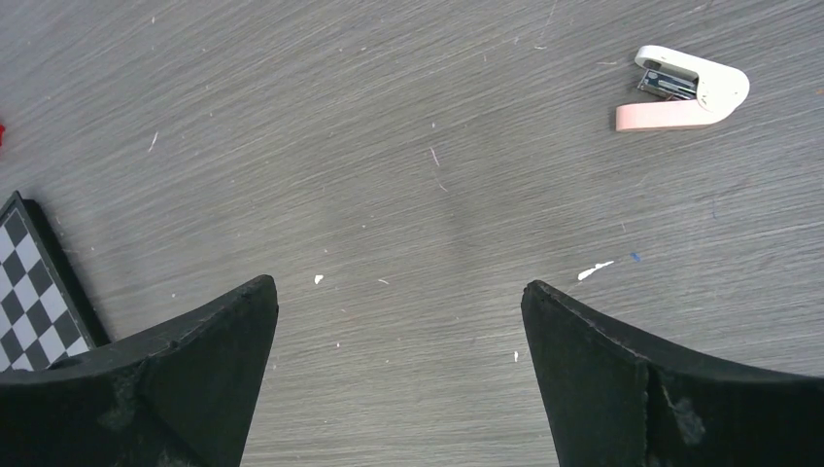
1. how much do we shift the wrist sideways to center the fingers on the stapler located at [702, 87]
Right 182 mm.
2. After a 300 mm push forward along its pointing axis, is the end effector still shy of the stapler located at [702, 87]?
No.
